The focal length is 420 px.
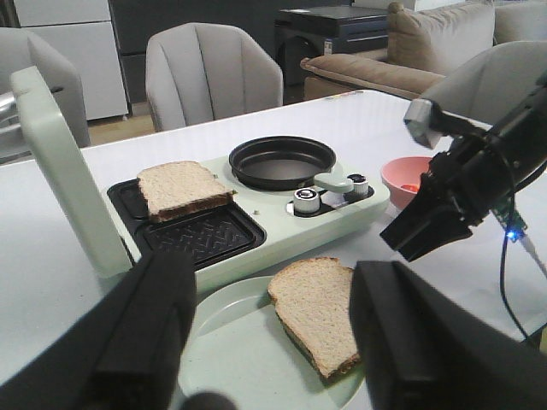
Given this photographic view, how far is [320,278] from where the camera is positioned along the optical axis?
1.506ft

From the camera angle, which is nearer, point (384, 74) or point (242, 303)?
point (242, 303)

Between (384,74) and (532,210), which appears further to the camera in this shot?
(384,74)

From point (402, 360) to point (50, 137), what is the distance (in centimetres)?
31.2

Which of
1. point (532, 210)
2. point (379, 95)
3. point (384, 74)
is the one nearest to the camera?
point (532, 210)

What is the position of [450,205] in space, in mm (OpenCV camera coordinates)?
(164, 18, 392)

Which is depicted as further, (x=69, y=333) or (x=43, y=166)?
(x=43, y=166)

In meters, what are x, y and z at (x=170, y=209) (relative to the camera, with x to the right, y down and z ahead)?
(-0.128, 0.029, 0.518)

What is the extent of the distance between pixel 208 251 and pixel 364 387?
0.210 m

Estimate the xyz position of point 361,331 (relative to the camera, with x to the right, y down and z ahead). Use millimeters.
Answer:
(21, 35, 102)

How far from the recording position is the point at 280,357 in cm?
40.7

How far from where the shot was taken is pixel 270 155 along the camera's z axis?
2.291ft

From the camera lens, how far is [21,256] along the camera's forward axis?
561 millimetres

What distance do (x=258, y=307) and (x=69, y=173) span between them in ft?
0.798

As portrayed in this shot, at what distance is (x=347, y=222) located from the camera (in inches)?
21.10

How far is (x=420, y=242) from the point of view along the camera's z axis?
0.417 meters

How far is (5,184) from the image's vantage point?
747 millimetres

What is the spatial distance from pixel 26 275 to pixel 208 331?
0.858 ft

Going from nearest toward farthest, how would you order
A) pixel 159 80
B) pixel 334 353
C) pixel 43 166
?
pixel 43 166, pixel 334 353, pixel 159 80

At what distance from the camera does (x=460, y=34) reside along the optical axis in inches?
84.84

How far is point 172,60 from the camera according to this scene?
1383mm

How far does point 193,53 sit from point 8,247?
101.0 centimetres

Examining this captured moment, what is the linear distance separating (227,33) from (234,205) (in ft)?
3.507
